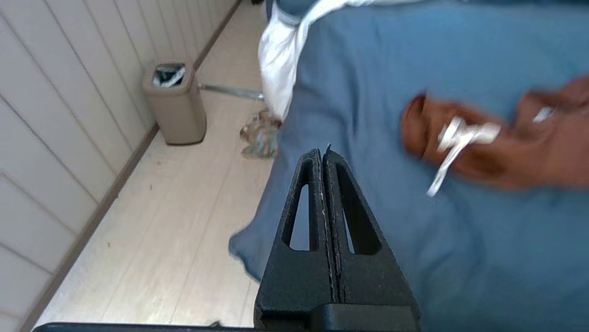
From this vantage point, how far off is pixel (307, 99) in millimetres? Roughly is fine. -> 590
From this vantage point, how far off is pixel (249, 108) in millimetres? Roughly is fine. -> 1367
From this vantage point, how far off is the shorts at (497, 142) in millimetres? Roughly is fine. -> 430
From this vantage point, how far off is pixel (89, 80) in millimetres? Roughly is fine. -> 889
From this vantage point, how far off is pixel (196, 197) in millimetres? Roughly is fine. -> 1084
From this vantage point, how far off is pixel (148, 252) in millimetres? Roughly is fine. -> 956
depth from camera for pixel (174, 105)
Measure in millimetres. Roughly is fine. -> 1076
